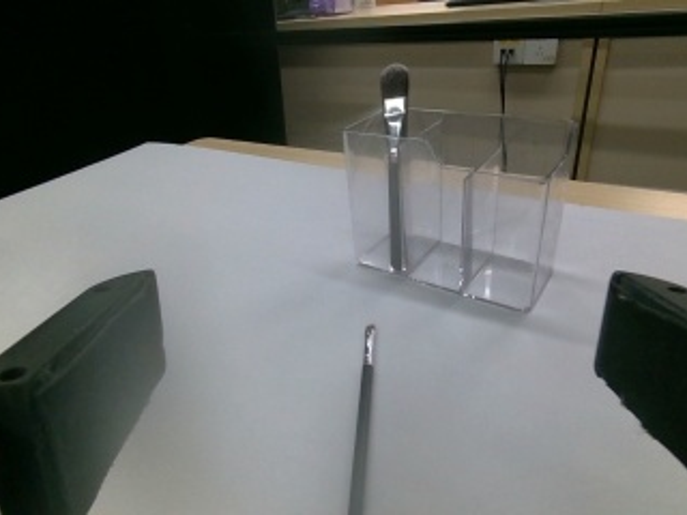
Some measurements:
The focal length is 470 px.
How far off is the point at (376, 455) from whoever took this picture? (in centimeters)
20.6 centimeters.
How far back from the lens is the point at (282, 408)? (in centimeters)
23.4 centimeters.
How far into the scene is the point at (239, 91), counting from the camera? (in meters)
1.453 meters.
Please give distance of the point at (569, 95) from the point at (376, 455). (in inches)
55.0 inches.
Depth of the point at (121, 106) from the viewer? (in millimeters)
1221 millimeters.
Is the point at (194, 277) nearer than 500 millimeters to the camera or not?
Yes.
